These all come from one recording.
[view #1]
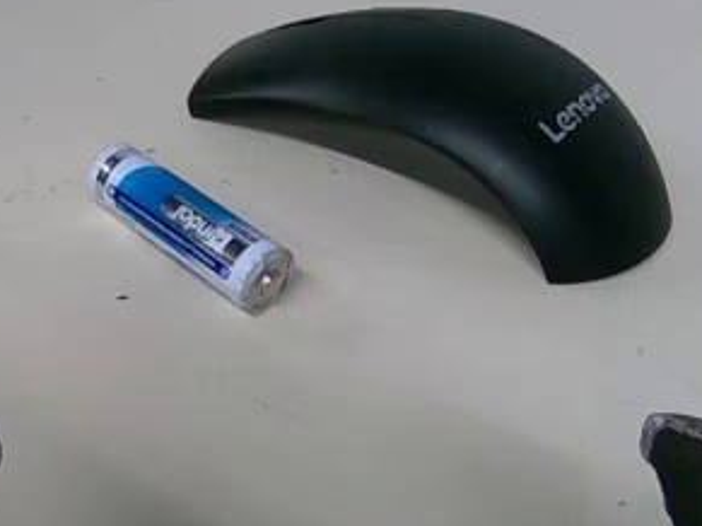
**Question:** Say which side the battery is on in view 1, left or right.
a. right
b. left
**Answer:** b

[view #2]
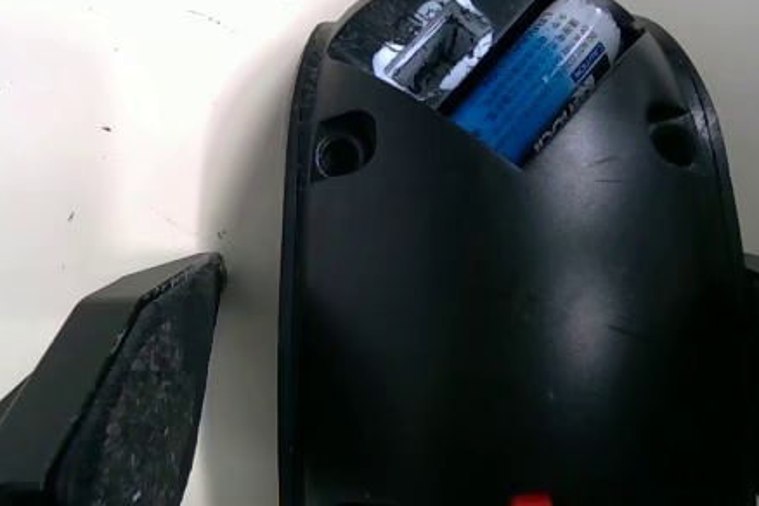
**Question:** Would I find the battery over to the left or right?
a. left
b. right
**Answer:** b

